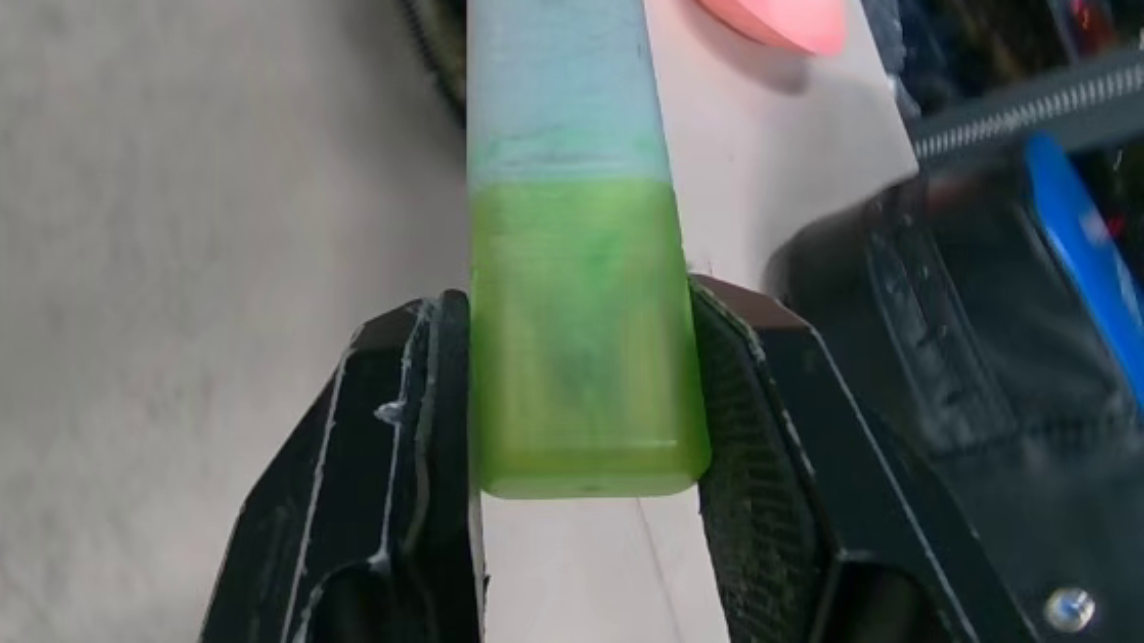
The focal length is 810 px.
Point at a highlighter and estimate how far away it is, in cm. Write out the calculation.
Pixel: (567, 144)
Endpoints: (466, 153), (667, 147)
Apparent size = √((667 - 466)² + (153 - 147)²) = 201 px
Actual size ≈ 2.5 cm
Distance = focal length · actual size / apparent size = 810 · 2.5 / 201 = 10.1 cm
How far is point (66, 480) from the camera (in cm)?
16.3
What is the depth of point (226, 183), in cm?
21.0
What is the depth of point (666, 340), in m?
0.086
